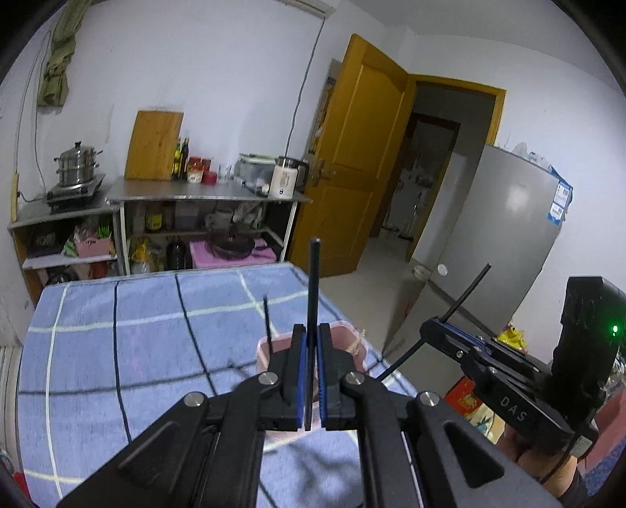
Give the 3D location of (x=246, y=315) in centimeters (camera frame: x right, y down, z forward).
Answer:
(-13.9, 10.3, 51.4)

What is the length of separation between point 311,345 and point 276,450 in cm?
28.6

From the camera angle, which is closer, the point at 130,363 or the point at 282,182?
the point at 130,363

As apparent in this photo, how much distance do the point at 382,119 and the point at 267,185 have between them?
1.02 meters

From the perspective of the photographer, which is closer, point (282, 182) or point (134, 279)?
point (134, 279)

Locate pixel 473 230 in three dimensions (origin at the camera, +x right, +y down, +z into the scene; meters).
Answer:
(0.762, -0.176, 0.921)

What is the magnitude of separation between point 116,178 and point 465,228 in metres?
1.99

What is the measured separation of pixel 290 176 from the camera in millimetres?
1307

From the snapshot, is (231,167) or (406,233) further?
(406,233)

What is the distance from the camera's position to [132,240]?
1.18 meters

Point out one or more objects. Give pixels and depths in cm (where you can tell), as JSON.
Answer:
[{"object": "blue checked tablecloth", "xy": [137, 332], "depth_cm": 37.1}, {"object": "pale pink rectangular plastic bin", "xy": [344, 332], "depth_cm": 36.1}, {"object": "thin black chopstick", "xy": [314, 281]}]

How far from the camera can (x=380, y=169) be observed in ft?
5.90

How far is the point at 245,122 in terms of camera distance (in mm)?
1377

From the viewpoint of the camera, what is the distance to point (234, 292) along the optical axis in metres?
0.57

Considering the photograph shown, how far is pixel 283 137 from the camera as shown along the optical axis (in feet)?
5.21

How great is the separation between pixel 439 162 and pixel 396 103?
1808mm

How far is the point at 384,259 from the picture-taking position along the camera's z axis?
2893 mm

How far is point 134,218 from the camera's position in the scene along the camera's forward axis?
114.2cm
